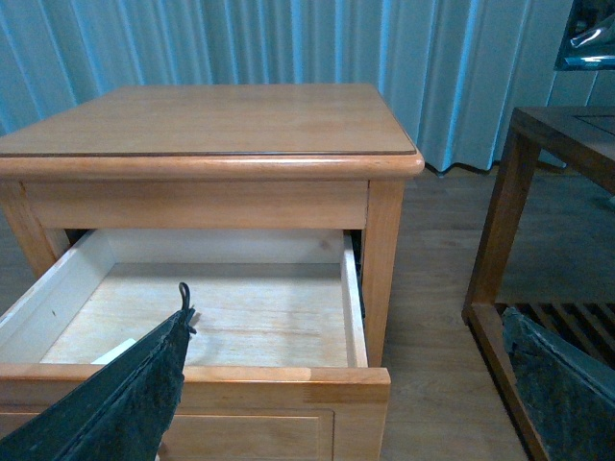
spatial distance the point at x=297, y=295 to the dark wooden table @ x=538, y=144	17 in
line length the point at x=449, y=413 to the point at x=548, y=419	27 in
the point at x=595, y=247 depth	43 in
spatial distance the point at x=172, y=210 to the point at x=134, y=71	48 in
